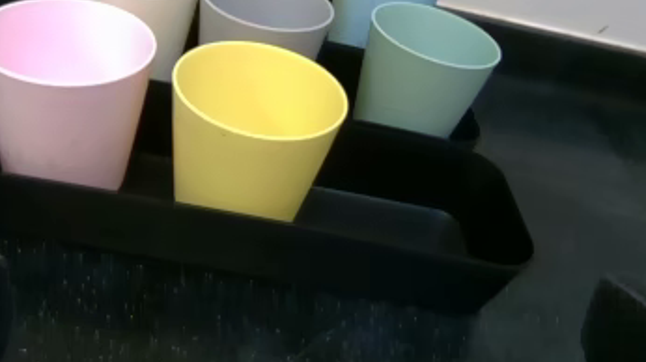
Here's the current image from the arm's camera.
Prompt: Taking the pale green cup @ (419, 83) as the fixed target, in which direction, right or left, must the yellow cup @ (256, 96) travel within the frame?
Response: right

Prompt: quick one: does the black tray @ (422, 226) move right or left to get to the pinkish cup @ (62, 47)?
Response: left

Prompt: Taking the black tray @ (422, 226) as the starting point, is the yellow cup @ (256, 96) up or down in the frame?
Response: up

